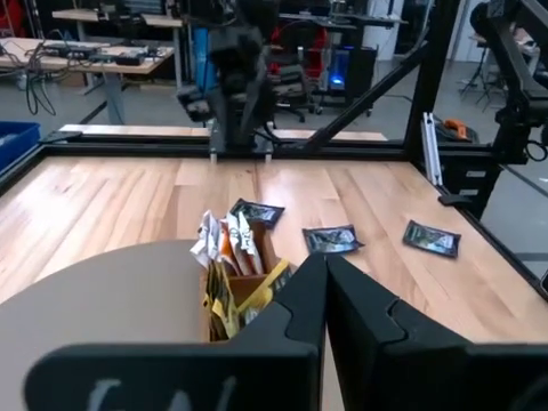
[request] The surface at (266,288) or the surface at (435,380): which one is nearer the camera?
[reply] Going with the surface at (435,380).
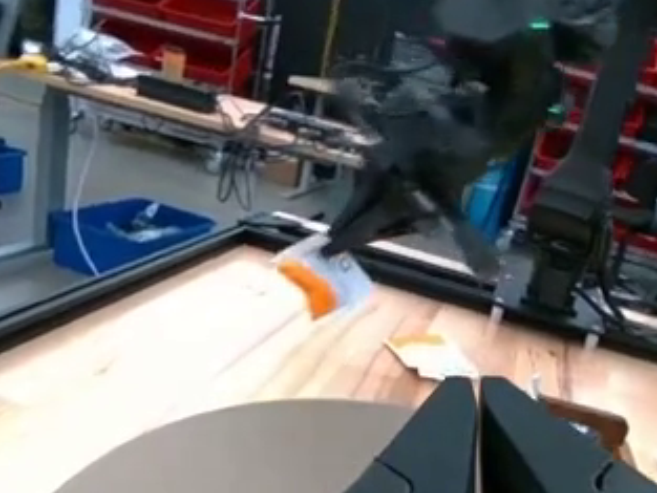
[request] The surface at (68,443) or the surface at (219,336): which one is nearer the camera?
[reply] Going with the surface at (68,443).
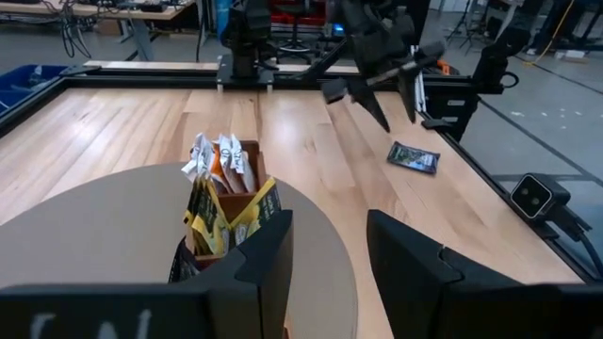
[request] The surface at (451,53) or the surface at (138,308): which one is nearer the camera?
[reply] Going with the surface at (138,308).
